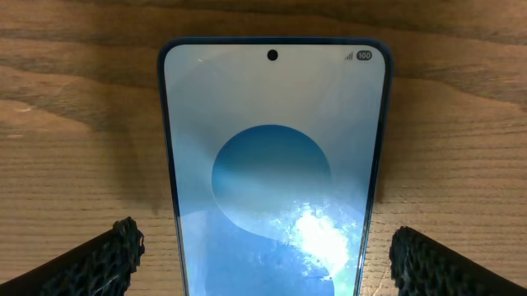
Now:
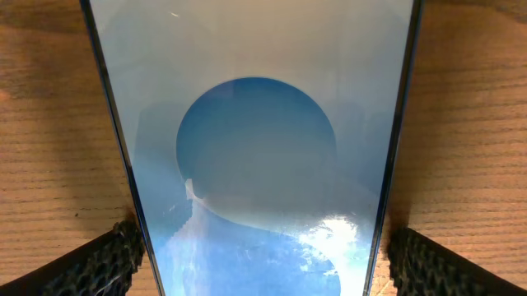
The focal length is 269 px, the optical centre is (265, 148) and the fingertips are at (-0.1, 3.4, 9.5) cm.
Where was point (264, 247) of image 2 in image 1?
[273, 254]
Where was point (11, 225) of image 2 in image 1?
[71, 229]
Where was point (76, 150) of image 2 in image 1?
[132, 172]
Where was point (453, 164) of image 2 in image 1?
[423, 193]
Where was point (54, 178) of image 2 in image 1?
[112, 192]
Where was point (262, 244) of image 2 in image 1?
[272, 252]
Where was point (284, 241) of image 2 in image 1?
[289, 249]
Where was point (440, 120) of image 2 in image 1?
[409, 159]
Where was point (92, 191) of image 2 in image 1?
[140, 205]
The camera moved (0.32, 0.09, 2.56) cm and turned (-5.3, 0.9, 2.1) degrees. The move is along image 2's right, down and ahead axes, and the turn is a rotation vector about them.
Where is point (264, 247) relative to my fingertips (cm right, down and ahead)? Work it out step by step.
Match in image 1: (273, 254)
Lens distortion: small
With the camera's turn undone = (273, 254) rotated by (5.3, -0.9, -2.1) degrees = (272, 226)
Disparity in y = 226 − 247 = -21 px
Pixels from centre = 226 − 148 = 78 px
Depth = (focal length × move down − pixels from centre × move ahead) / disparity = (269 × 0.09 − 78 × 2.56) / (-21) = (24.21 − 199.68) / (-21) = -175.47 / (-21) = 8.4 cm
Right of the camera = (x − centre x) × depth / focal length = (264 − 265) × 8.4 / 269 = 0.0 cm
Down from the camera = (y − centre y) × depth / focal length = (247 − 148) × 8.4 / 269 = 3.1 cm
Offset = (right, down, depth) − fingertips = (0.0, 3.1, 8.4) − (-0.1, 3.4, 9.5) = (0.1, -0.3, -1.1) cm
Between the fingers? yes
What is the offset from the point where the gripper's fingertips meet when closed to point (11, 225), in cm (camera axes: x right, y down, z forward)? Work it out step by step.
Match in image 1: (71, 229)
Lens distortion: small
With the camera's turn undone = (71, 229) rotated by (5.3, -0.9, -2.1) degrees = (72, 210)
Disparity in x = 72 − 11 = 61 px
Pixels from centre = 72 − 265 = -193 px
Depth = (focal length × move right − pixels from centre × move ahead) / disparity = (269 × 0.32 − (-193) × 2.56) / 61 = (86.08 − (-494.08)) / 61 = 580.16 / 61 = 9.5 cm
Right of the camera = (x − centre x) × depth / focal length = (11 − 265) × 9.5 / 269 = -9.0 cm
Down from the camera = (y − centre y) × depth / focal length = (225 − 148) × 9.5 / 269 = 2.7 cm
Offset = (right, down, depth) − fingertips = (-9.0, 2.7, 9.5) − (-0.1, 3.4, 9.5) = (-8.9, -0.7, 0.0) cm
Between the fingers? no
